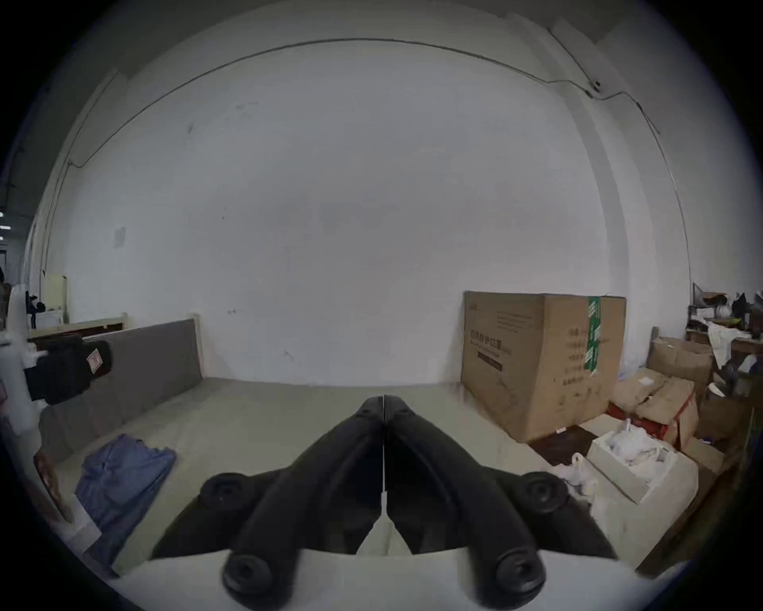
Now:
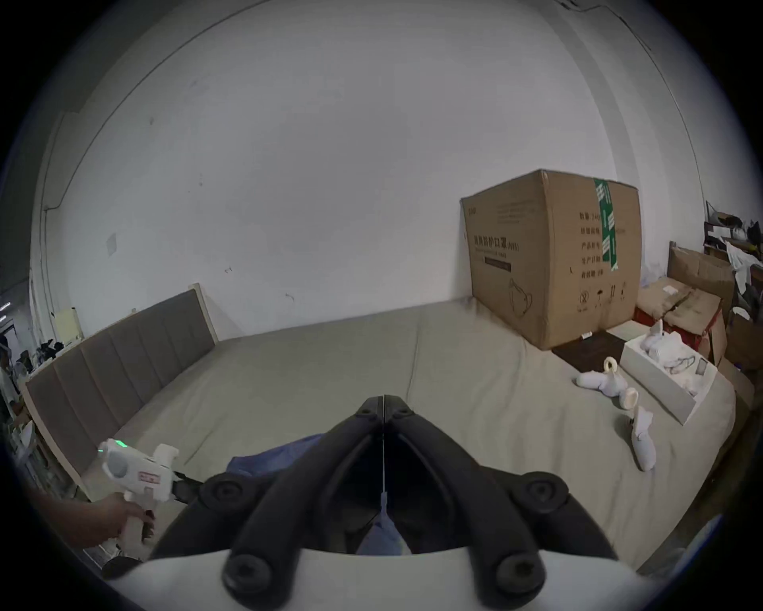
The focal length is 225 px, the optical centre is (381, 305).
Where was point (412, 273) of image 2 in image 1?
[408, 355]
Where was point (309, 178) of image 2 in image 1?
[329, 246]
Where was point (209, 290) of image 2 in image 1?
[207, 325]
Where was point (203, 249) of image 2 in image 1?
[211, 283]
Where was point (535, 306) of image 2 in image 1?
[519, 406]
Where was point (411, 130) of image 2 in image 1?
[431, 219]
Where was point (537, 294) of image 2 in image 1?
[521, 397]
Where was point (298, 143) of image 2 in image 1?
[326, 207]
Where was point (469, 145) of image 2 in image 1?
[480, 241]
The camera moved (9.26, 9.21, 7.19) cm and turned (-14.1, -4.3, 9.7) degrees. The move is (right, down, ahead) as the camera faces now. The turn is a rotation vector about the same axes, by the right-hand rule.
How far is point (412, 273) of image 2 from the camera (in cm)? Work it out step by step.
In image 1: (408, 355)
Lens distortion: small
Corrected for the turn = (408, 355) rotated by (14.1, 4.3, -9.7) degrees = (428, 293)
Parallax in y = 293 − 273 = 20 px
Pixels from centre = 293 − 305 = -12 px
Depth = (focal length × move down − pixels from centre × move ahead) / parallax = (225 × 9.21 − (-12) × 7.19) / 20 = (2072.25 − (-86.28)) / 20 = 2158.53 / 20 = 107.9 cm
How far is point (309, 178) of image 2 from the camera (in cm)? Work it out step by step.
In image 1: (329, 246)
Lens distortion: too large to triangulate
Depth ≈ 92.9 cm
